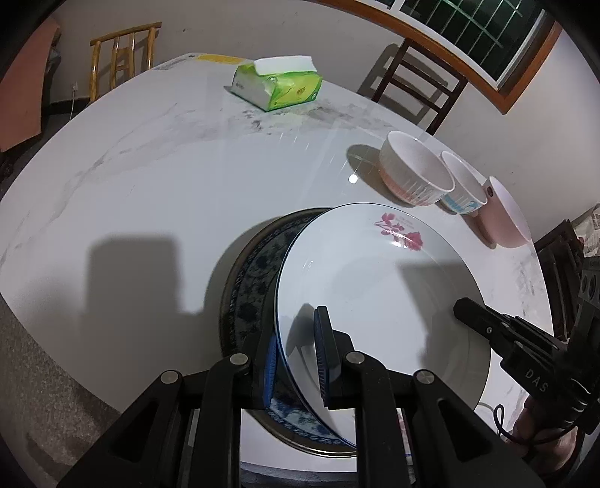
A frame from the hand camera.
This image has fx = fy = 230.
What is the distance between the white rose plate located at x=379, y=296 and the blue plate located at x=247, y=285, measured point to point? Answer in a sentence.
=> The 3D distance between the white rose plate located at x=379, y=296 and the blue plate located at x=247, y=285 comes to 9.1 cm.
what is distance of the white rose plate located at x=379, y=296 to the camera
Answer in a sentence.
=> The white rose plate located at x=379, y=296 is at a depth of 15.4 cm.
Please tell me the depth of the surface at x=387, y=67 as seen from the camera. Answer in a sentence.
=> From the viewpoint of this photo, the surface at x=387, y=67 is 75.0 cm away.
